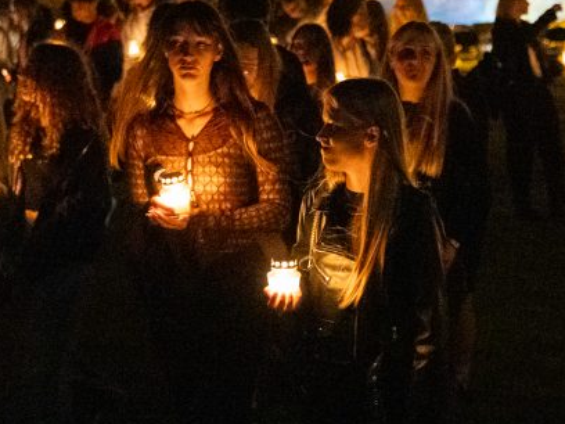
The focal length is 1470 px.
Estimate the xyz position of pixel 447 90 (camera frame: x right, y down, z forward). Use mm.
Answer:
(702, -515, 6204)

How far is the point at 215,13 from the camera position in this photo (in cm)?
528

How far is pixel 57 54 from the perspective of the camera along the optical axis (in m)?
6.48

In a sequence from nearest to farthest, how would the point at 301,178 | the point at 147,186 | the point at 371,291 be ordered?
the point at 371,291 → the point at 147,186 → the point at 301,178

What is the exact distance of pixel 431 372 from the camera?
476cm

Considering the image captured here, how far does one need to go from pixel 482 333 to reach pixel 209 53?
12.6 ft

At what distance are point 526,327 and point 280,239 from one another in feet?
12.5

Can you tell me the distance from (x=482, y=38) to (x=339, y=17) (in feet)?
83.0

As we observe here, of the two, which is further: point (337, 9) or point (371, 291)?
point (337, 9)

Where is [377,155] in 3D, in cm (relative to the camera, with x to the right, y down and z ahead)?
(29, -17, 447)

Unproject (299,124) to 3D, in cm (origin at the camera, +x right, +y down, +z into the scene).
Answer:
(9, -44, 739)

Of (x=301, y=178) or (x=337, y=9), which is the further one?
(x=337, y=9)

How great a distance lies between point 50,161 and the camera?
6.41 meters

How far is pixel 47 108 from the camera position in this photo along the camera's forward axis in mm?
6435

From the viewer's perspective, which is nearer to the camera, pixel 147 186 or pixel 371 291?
pixel 371 291

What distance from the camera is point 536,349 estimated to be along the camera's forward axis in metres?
8.16

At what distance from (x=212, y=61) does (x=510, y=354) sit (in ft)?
11.3

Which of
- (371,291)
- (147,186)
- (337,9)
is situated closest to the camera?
(371,291)

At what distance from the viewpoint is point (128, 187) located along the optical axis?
18.0 ft

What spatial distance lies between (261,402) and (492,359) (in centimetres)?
141

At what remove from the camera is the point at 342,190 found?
4.59 meters

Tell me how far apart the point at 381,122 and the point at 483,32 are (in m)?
30.8

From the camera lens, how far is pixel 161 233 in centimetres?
526
